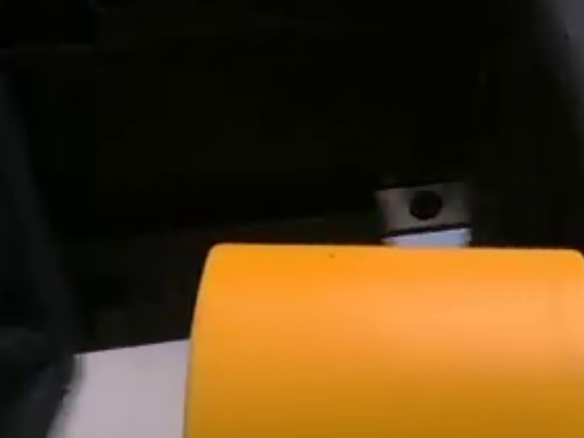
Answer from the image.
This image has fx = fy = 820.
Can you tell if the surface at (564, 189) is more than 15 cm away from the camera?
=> no
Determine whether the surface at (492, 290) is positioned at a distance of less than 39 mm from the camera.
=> no
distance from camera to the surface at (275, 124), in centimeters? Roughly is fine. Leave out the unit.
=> 12
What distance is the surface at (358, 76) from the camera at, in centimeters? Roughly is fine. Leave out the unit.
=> 12
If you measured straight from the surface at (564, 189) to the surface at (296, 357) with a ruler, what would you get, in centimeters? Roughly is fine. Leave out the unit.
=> 4
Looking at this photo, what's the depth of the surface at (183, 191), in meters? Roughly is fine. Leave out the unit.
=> 0.12
